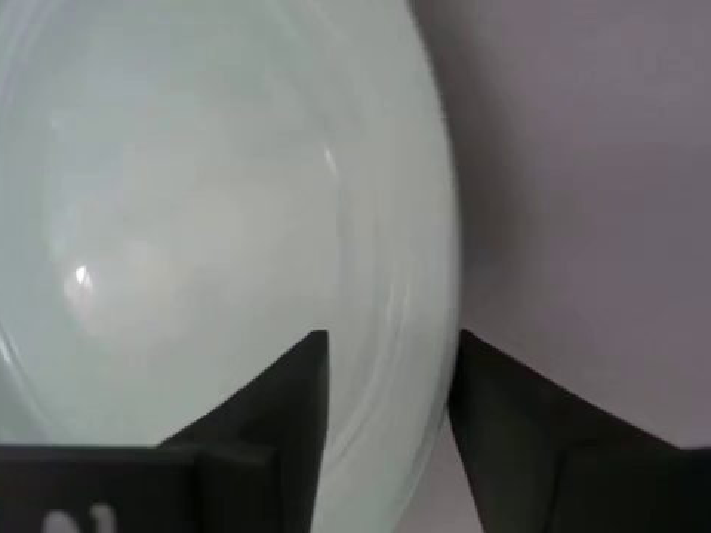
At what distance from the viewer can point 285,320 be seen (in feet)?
0.486

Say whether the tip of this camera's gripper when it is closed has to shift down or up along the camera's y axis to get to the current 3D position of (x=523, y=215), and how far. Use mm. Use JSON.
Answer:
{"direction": "up", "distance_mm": 31}

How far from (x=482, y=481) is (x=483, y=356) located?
2.2 cm

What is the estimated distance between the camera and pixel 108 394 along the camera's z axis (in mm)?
193

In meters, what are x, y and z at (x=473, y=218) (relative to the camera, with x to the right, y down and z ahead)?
(0.029, -0.012, 0.119)

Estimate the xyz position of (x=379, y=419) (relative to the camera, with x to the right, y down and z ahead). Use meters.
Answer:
(0.007, 0.042, 0.131)

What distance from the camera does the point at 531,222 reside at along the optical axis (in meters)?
0.113

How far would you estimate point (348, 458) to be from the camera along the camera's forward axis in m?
0.138

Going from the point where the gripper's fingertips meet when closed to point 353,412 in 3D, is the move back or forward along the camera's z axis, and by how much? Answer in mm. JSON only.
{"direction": "forward", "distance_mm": 28}

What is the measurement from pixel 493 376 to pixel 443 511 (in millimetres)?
81

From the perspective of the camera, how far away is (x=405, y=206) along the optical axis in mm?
118

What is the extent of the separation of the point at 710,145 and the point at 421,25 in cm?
6.6

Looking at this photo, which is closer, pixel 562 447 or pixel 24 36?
pixel 562 447

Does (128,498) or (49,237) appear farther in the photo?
(49,237)

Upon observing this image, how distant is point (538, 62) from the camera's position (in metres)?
0.105

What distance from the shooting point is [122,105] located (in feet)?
0.527

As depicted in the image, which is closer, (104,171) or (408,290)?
(408,290)

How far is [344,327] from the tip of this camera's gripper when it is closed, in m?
0.029

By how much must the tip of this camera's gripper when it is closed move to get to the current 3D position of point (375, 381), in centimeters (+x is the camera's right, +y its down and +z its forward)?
(-0.2, 1.2, 2.2)

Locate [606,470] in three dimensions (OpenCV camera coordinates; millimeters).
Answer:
(27, 22, 52)

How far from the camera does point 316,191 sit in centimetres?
13.3

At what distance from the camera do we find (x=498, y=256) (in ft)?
0.387

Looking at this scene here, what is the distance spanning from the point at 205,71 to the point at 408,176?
72mm

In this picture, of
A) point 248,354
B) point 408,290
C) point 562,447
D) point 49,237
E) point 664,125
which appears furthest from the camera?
point 49,237

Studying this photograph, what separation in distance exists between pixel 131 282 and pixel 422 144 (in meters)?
0.124

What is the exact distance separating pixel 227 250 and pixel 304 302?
3.2cm

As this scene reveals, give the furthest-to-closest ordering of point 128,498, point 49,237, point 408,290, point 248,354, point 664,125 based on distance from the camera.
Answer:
point 49,237, point 248,354, point 408,290, point 664,125, point 128,498
